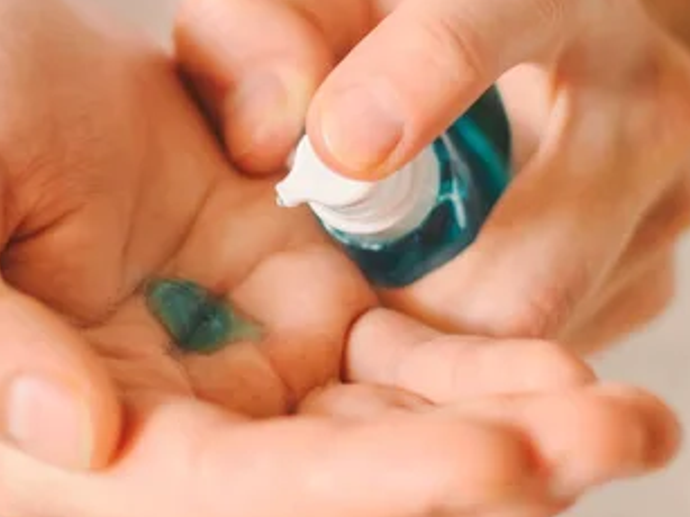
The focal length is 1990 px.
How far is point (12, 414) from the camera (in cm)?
27.7
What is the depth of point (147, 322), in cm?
32.4
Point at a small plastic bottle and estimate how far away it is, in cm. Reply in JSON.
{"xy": [412, 198], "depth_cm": 33.9}
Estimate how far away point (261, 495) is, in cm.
27.2
